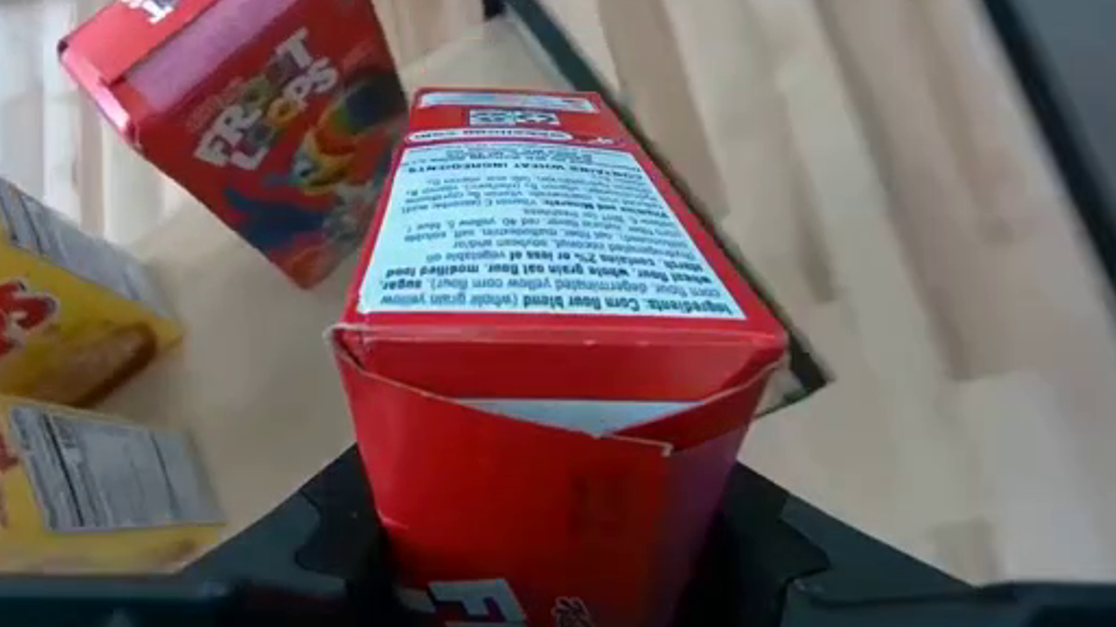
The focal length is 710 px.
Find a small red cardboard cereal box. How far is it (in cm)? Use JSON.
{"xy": [553, 332], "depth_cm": 5.7}
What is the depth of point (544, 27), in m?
0.280
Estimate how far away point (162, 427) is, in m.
0.277
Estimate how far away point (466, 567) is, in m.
0.067
